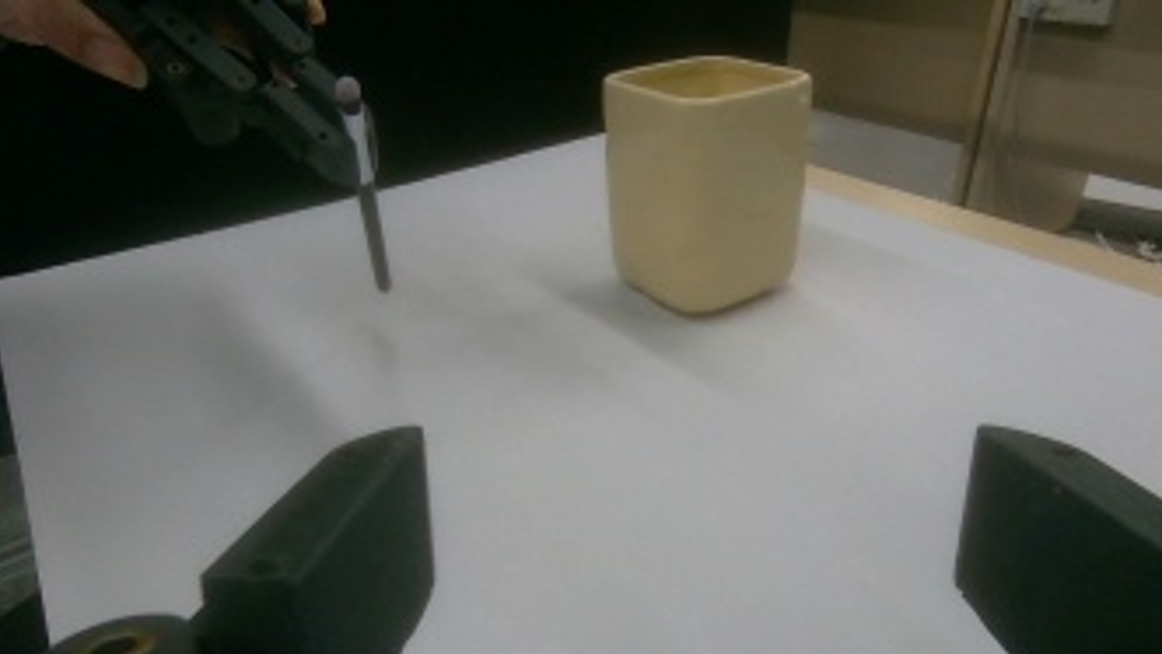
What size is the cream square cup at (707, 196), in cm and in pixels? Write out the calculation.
Real size ≈ 14.2 cm
Edge pixels: (707, 57), (707, 313)
Size in pixels = 313 − 57 = 256 px
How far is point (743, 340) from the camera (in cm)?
38.4
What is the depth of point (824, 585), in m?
0.254
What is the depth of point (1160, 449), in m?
0.303
